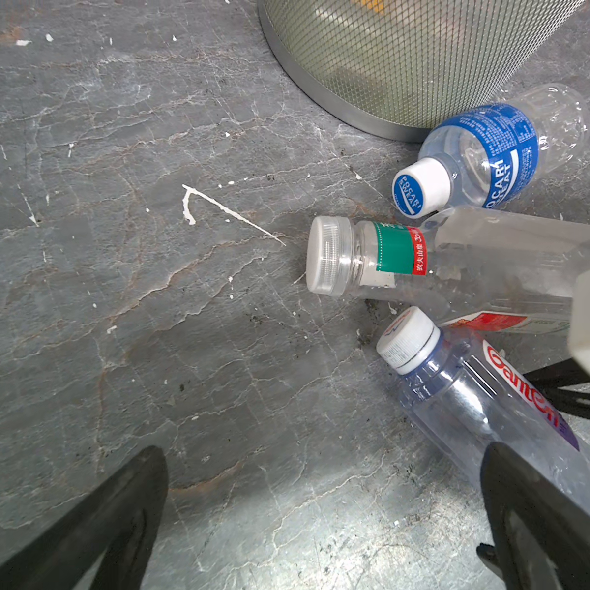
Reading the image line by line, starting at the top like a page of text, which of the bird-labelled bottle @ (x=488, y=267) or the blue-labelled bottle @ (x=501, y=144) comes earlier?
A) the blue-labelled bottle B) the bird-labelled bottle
A) the blue-labelled bottle
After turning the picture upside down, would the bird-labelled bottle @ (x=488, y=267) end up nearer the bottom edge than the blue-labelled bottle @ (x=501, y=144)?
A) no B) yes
A) no
